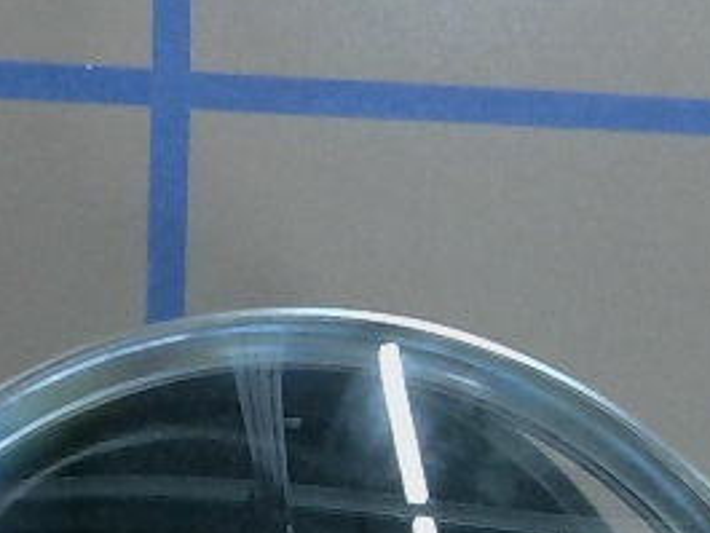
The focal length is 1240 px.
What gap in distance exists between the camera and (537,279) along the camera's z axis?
33.4 centimetres

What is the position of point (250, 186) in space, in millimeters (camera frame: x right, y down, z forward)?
(-27, -21, 324)

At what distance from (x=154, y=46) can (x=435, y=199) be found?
0.083 m

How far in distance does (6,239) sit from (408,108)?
0.362ft

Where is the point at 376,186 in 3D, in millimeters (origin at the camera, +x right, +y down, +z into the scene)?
(5, -21, 330)

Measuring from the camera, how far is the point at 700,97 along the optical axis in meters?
0.353

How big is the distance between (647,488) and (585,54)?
0.486 feet

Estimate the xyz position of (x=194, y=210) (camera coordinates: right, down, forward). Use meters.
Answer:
(-0.041, -0.014, 0.320)

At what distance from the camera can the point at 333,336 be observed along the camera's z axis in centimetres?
23.6

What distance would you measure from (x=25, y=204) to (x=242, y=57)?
6.9 centimetres

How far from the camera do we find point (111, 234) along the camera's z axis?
31.4 cm

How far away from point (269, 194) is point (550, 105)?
80 mm

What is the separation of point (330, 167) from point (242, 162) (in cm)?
2.3

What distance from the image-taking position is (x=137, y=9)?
0.326m

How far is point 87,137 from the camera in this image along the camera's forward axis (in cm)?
31.8

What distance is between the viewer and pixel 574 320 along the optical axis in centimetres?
33.4

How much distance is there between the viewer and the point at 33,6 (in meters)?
0.321

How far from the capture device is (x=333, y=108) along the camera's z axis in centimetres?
33.2
